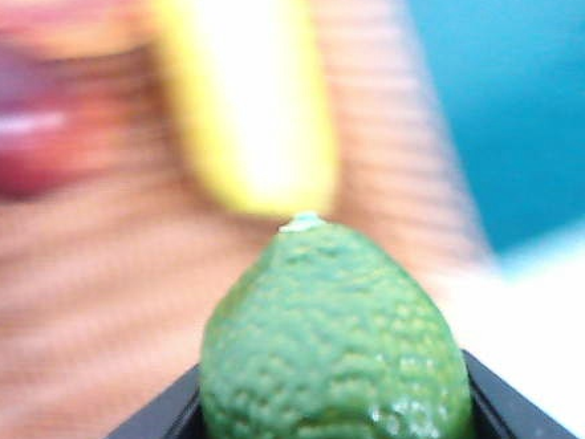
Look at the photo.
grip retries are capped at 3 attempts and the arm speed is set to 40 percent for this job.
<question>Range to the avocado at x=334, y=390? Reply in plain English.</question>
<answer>The avocado at x=334, y=390 lies at roughly 8.3 centimetres from the camera.</answer>
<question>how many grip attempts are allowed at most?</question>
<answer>the cap is 3 attempts.</answer>
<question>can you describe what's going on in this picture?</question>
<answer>a bumpy green fruit-like item sits close to the camera at the bottom, with dark gripper parts on either side of it. behind it, out of focus, are a long yellow item and some reddish round ones on a ribbed brown surface. there's a teal area and a bright white patch over on the right.</answer>
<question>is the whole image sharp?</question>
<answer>no, the closest item is fairly clear but the background is very blurry and partly overexposed.</answer>
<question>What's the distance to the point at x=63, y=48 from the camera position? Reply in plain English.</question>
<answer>The distance between the camera and the point at x=63, y=48 comes out to 24.8 centimetres.</answer>
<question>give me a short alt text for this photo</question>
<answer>bumpy green item up close, blurry colorful background</answer>
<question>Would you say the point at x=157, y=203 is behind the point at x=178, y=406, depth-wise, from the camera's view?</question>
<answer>yes</answer>
